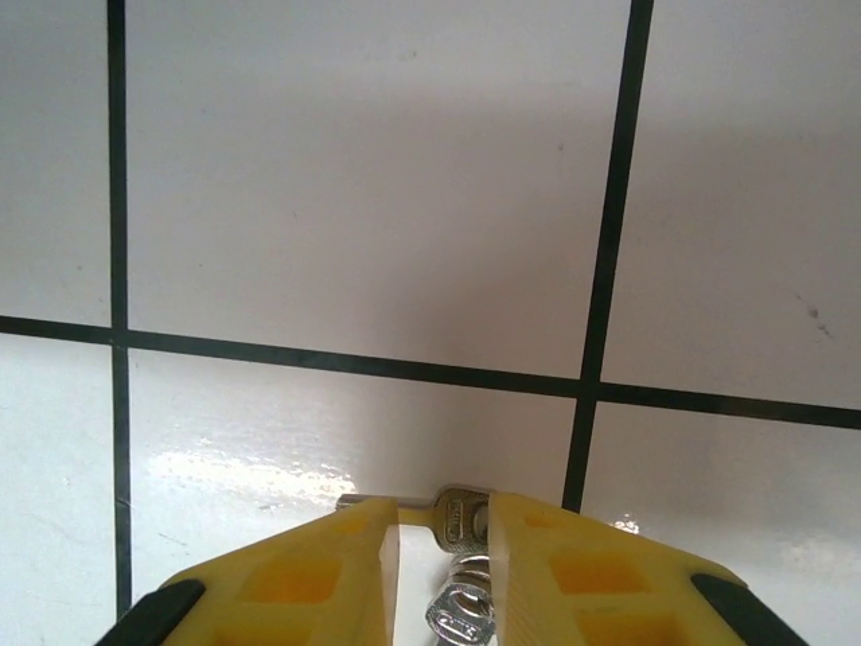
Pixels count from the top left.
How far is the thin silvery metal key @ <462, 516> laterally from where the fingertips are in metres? 0.005 m to the right
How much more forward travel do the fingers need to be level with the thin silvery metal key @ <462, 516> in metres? 0.015 m
